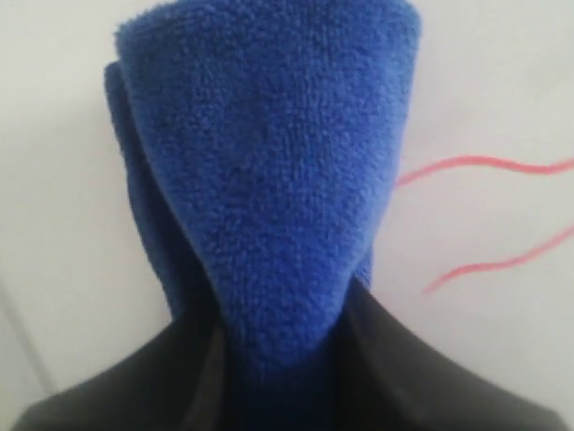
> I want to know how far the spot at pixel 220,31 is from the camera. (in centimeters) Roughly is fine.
around 8 cm
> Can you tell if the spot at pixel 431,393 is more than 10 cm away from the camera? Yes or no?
no
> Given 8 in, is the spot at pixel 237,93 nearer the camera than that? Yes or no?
yes
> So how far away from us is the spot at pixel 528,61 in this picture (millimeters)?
around 133 mm
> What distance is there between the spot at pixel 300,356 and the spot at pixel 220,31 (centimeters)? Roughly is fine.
around 6 cm
